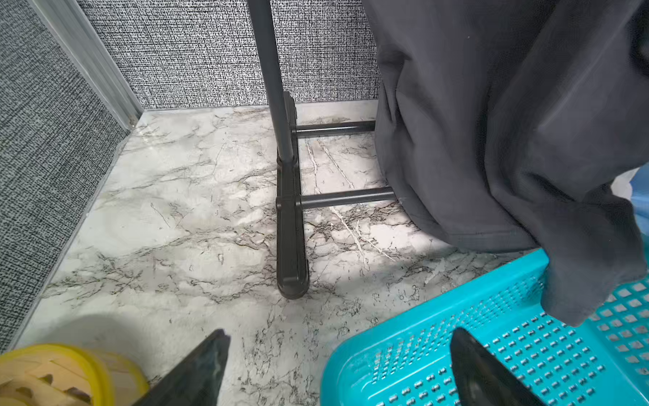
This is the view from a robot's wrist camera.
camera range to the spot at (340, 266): 12.5in
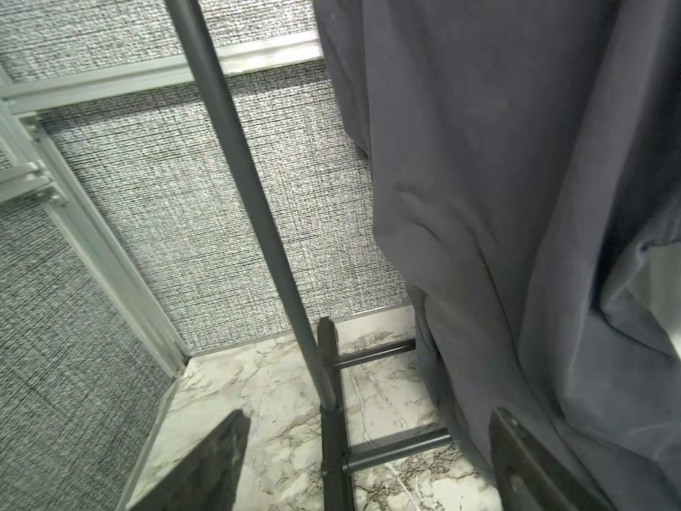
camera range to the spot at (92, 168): 19.4in
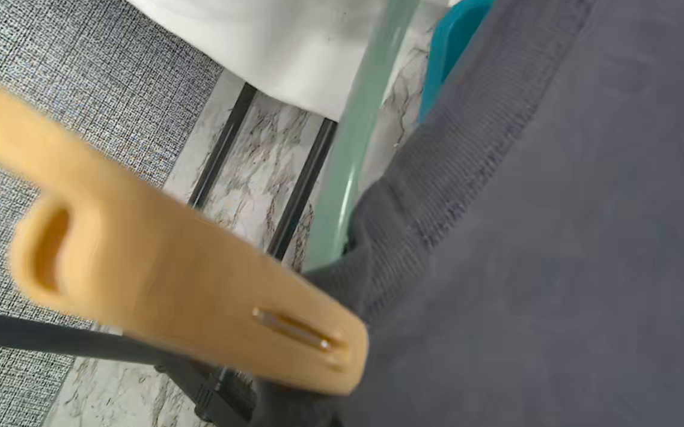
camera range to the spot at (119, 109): 21.8in
